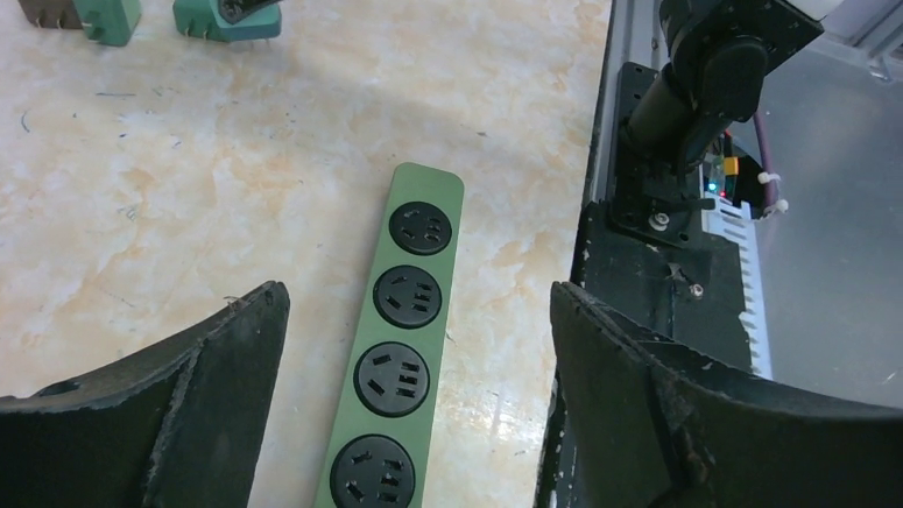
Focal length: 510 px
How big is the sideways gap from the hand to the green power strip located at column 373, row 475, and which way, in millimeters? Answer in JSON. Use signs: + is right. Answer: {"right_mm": -19}
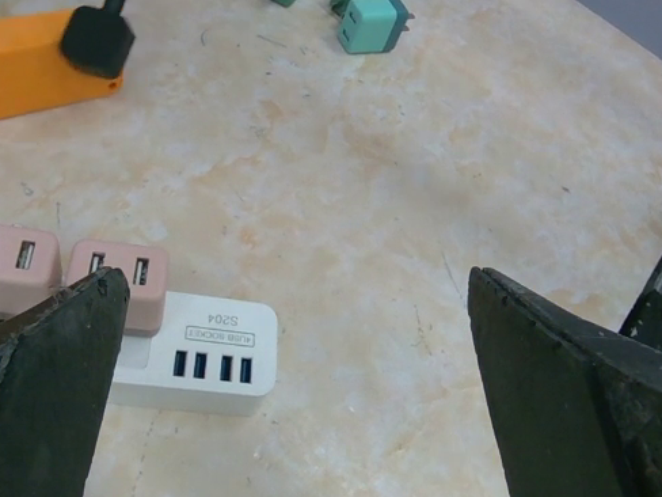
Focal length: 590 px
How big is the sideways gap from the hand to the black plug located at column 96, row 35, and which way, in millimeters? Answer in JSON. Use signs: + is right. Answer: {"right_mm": -113}
